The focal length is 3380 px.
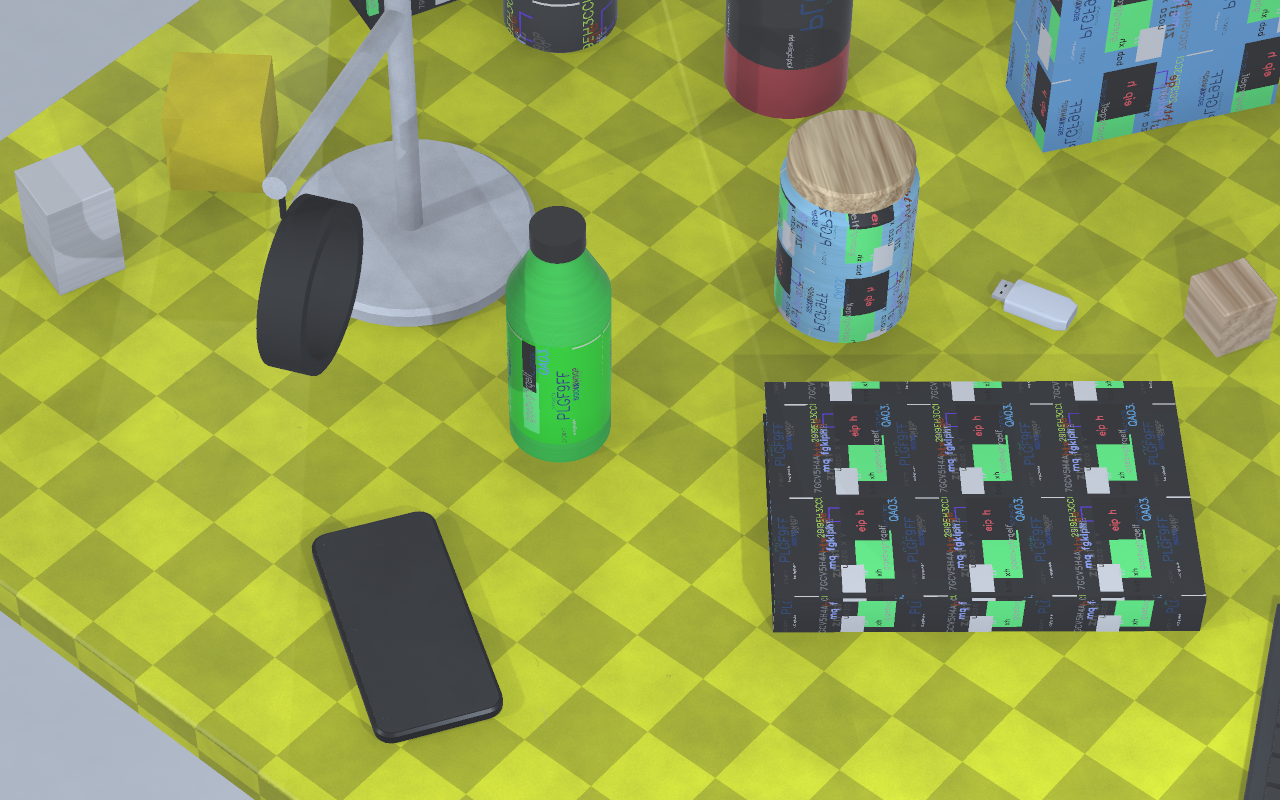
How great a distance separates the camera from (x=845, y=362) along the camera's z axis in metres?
1.92

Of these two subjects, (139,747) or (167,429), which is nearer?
(167,429)

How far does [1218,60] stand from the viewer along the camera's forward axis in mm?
2018

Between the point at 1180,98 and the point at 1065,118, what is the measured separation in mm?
75

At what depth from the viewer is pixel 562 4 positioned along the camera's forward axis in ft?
6.73

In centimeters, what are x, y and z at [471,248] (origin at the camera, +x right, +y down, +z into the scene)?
(-9.7, -8.8, 195.4)

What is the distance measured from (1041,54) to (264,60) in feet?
1.51

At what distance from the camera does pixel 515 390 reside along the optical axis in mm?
1838

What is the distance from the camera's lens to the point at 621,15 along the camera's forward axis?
2112mm

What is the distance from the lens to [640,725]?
1.74 meters

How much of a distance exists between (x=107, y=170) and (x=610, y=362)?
0.37m

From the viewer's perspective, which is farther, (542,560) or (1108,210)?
(1108,210)

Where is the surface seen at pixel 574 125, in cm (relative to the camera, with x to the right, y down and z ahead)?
(-4.0, -16.6, 204.4)

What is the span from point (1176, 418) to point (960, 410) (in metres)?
0.12

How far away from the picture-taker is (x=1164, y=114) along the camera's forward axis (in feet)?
6.69

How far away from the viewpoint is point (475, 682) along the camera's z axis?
5.741 ft

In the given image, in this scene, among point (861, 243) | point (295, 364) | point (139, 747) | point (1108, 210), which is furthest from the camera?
point (139, 747)
